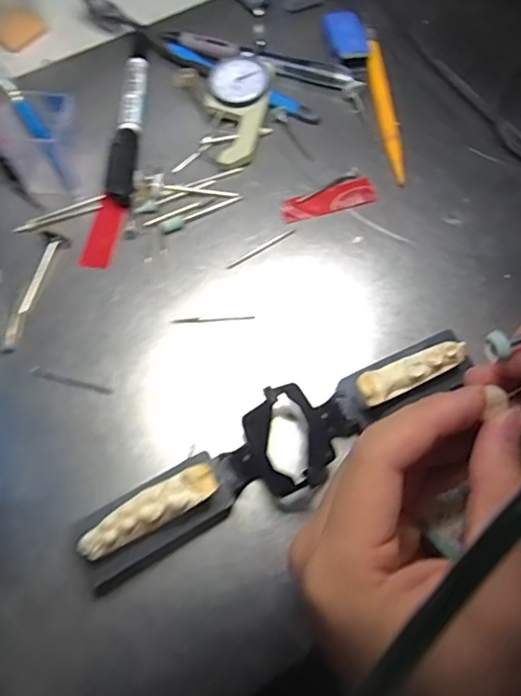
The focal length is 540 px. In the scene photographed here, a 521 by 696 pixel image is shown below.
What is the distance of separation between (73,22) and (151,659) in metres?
0.378

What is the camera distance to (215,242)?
0.971ft

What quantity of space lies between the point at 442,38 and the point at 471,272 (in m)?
0.176

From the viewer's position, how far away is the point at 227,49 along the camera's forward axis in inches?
13.06

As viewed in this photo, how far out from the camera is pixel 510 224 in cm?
30.5

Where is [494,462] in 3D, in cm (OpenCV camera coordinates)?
(7.9, 3.7, 19.2)

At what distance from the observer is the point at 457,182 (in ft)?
1.027

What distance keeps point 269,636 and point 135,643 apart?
54 millimetres

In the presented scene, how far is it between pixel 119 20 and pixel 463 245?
26.7 centimetres

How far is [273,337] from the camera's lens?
279 mm

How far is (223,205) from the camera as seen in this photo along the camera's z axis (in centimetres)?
30.4

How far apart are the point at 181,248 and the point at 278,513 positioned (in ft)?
0.468

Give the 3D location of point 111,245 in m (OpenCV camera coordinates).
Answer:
(-0.082, -0.058, 0.294)

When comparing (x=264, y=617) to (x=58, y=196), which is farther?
(x=58, y=196)

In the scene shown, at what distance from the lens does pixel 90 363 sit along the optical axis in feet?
0.889

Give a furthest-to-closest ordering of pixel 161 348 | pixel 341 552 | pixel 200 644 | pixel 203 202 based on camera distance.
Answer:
pixel 203 202 → pixel 161 348 → pixel 200 644 → pixel 341 552

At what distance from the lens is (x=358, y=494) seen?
0.182 metres

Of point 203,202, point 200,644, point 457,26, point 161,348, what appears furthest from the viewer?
point 457,26

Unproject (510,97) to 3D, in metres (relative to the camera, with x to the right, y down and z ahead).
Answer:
(0.157, -0.158, 0.325)

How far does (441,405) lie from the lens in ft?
0.625

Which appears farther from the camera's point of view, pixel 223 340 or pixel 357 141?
pixel 357 141

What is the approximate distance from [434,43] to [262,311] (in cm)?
22.7

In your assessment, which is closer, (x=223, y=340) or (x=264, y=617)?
(x=264, y=617)
